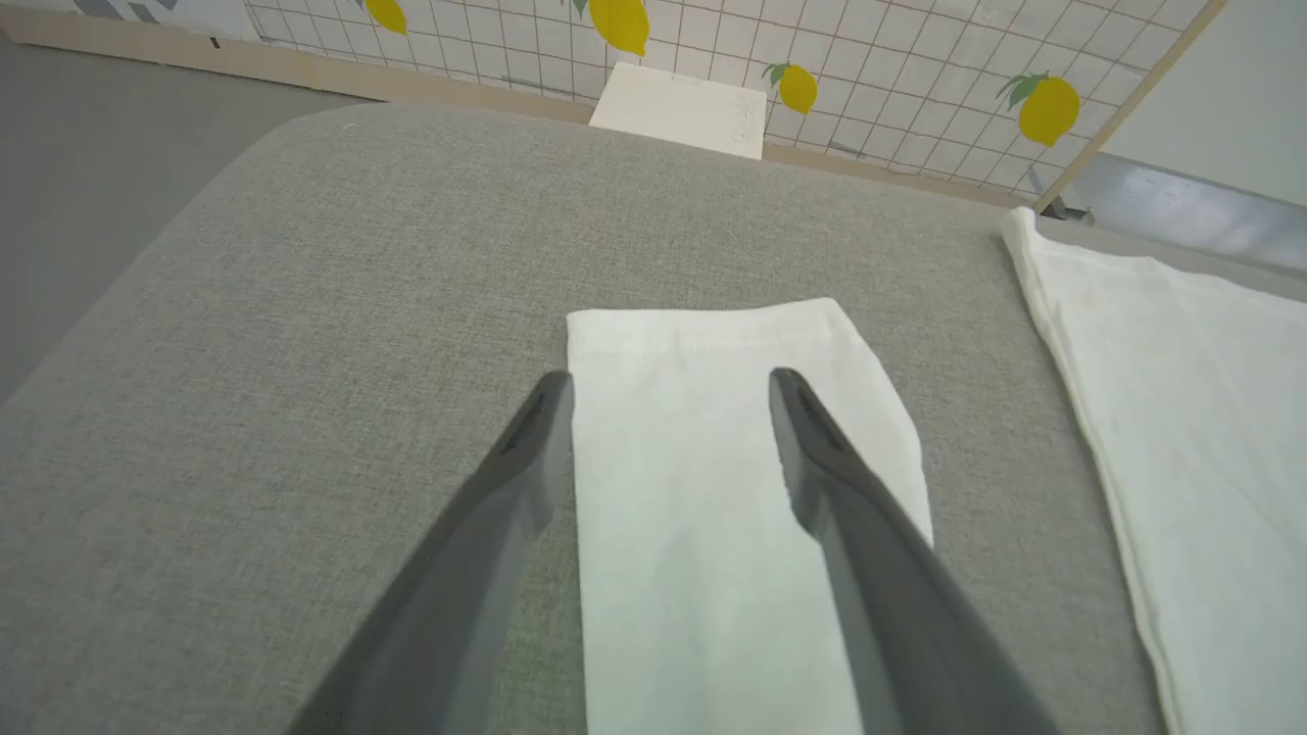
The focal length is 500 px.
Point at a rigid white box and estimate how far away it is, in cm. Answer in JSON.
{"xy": [681, 107], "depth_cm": 67.9}
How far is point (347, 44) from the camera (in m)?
0.77
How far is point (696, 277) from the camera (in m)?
0.22
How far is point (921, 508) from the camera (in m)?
0.16
